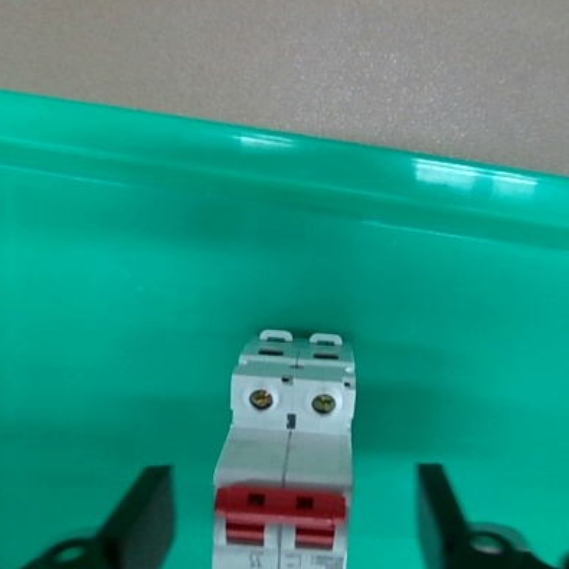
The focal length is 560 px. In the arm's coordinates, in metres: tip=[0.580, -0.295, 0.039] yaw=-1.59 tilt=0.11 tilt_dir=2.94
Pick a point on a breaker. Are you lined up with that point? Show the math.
Breaker: pixel (284, 471)
Spot straight below the gripper: (293, 486)
Gap right in the picture: about -0.001 m
Gap up in the picture: about 0.015 m
Picture right, in the arm's axes = (cos(yaw), sin(yaw)) = (cos(-1.59), sin(-1.59)) = (-0.019, -1.000)
Picture up, in the arm's axes = (-sin(yaw), cos(yaw)) = (1.000, -0.019)
Move = gap right * picture right + gap up * picture up = -0.001 * (-0.019, -1.000) + 0.015 * (1.000, -0.019) = (0.015, 0.001) m
Target = tip + move = (0.580, -0.295) + (0.015, 0.001) = (0.595, -0.294) m
Length of the move = sqrt(0.015^2 + 0.001^2) = 0.015 m
Lined up (within 0.02 m)? 0.015 < 0.02, so yes
